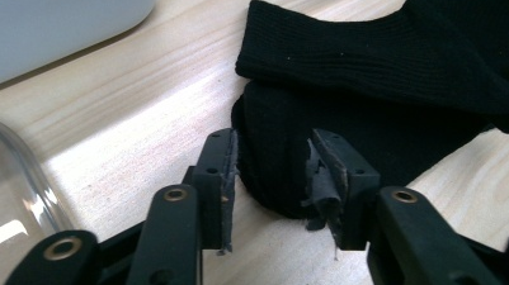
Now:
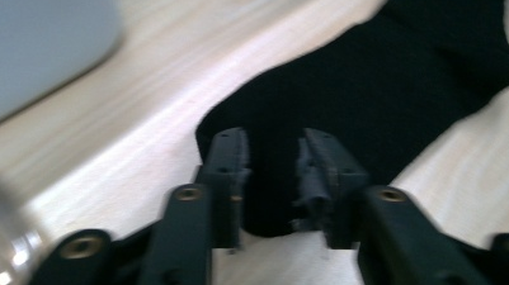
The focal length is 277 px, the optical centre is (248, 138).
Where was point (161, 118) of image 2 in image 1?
[188, 93]
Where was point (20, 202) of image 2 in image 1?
[43, 157]
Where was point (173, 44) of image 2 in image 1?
[204, 22]
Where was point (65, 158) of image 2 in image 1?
[89, 121]
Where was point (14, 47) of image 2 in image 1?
[56, 0]
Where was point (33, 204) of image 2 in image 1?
[55, 162]
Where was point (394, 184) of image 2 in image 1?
[411, 186]
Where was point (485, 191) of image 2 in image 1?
[497, 202]
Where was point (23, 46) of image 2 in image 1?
[65, 0]
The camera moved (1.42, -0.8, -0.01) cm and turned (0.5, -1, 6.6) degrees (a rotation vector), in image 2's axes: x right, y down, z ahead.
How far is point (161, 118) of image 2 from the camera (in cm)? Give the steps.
Same point in image 1: (188, 93)
Lens distortion: small
Without the rotation = (188, 93) rotated by (-0.5, 1, -6.6) degrees = (189, 103)
Shift in x = 189 - 161 = 28 px
Pixels from centre = 189 - 248 = -59 px
Depth = (focal length * move right - pixels from centre * move ahead) / shift = (277 * 1.42 - (-59) * (-0.01)) / 28 = (393.34 - 0.59) / 28 = 392.75 / 28 = 14.0 cm
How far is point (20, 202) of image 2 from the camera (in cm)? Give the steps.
Same point in image 1: (43, 157)
Lens distortion: small
Without the rotation = (43, 157) rotated by (-0.5, 1, -6.6) degrees = (54, 182)
Shift in x = 54 - 20 = 34 px
Pixels from centre = 54 - 248 = -194 px
Depth = (focal length * move right - pixels from centre * move ahead) / shift = (277 * 1.42 - (-194) * (-0.01)) / 34 = (393.34 - 1.94) / 34 = 391.4 / 34 = 11.5 cm
